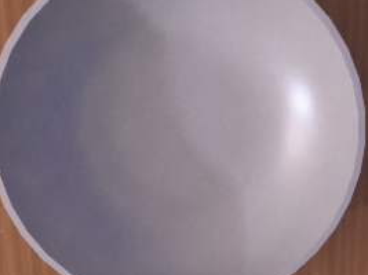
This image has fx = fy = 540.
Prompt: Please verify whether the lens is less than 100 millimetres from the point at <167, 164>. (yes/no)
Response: no

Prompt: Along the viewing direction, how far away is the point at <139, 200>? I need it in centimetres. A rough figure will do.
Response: ~26 centimetres

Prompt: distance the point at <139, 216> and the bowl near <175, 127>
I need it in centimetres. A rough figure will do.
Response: ~5 centimetres

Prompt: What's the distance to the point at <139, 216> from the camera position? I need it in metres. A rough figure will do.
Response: ~0.26 metres

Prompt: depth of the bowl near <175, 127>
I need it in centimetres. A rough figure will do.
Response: ~25 centimetres

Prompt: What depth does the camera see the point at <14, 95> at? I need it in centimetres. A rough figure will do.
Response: ~23 centimetres

